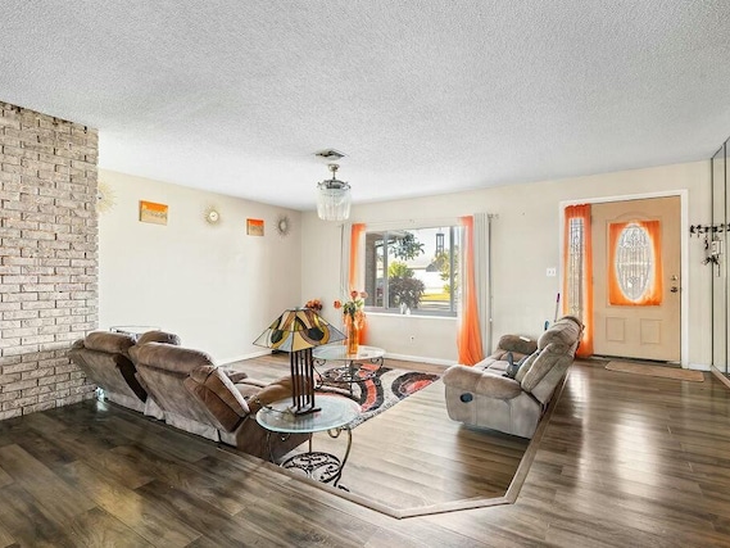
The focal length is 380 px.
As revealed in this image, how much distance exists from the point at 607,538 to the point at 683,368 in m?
3.92

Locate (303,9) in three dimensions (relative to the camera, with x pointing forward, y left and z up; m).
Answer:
(1.89, 0.30, 1.30)

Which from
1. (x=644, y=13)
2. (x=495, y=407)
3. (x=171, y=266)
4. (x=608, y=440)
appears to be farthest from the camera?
(x=171, y=266)

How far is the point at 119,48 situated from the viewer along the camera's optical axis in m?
2.22

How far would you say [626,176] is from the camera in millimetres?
4767

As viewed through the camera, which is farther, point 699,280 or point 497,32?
point 699,280

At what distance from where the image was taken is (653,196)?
15.3ft

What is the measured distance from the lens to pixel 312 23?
200 centimetres

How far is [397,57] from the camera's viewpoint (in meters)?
2.30

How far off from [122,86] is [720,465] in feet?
14.9

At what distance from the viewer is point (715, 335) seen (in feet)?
14.0

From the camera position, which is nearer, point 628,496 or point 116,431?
point 628,496

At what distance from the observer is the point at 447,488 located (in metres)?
2.55

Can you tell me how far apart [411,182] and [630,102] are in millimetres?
2863

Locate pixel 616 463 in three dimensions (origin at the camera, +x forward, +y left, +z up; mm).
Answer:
(2285, -1518, -1145)

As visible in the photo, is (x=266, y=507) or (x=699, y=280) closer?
(x=266, y=507)

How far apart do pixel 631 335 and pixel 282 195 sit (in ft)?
17.5

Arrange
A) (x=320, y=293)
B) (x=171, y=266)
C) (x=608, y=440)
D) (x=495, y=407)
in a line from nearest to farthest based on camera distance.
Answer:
(x=608, y=440), (x=495, y=407), (x=171, y=266), (x=320, y=293)

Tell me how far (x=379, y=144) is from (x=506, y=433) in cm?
292

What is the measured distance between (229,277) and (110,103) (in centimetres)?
361

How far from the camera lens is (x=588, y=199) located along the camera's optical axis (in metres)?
5.00

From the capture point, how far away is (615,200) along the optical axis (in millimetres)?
4874

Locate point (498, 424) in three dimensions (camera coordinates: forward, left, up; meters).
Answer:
(3.27, -1.15, -1.29)
